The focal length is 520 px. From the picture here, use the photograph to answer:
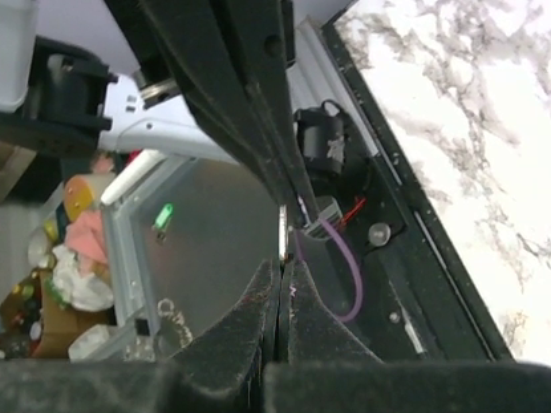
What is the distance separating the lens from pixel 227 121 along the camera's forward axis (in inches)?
8.42

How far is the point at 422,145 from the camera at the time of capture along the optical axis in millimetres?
629

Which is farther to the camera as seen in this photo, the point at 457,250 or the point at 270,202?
the point at 270,202

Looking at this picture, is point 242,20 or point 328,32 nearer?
point 242,20

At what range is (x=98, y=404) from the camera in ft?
0.11

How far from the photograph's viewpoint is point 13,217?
2.78m

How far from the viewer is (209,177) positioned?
0.89 metres

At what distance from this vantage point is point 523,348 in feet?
1.64

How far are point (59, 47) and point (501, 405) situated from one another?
515 mm

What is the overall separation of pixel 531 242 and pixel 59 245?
2.29 meters

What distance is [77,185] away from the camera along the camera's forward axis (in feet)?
7.60

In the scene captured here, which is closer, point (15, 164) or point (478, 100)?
point (478, 100)

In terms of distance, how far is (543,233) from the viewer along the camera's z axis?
0.51m

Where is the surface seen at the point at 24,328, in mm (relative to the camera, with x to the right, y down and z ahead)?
(-978, 477, 2091)

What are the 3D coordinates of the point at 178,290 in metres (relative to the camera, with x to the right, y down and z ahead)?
(-0.160, 0.139, 0.882)

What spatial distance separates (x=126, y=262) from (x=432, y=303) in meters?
0.63

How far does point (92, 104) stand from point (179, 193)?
0.46 metres

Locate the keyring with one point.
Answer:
(284, 237)
